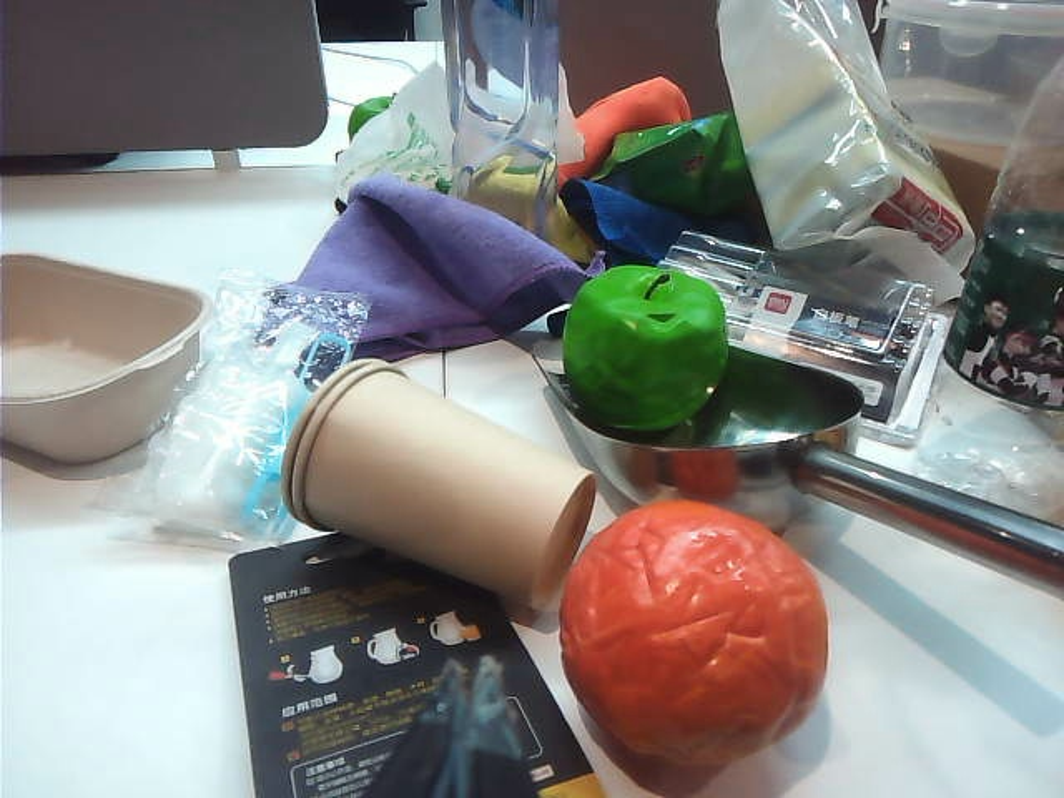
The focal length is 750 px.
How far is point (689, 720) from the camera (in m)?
0.195
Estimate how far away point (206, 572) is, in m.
0.299
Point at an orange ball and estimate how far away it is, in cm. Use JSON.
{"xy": [694, 632], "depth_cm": 19.5}
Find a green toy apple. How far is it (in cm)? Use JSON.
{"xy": [647, 348], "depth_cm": 33.3}
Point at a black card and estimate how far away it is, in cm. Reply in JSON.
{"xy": [384, 667], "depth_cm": 25.4}
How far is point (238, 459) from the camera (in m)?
0.313
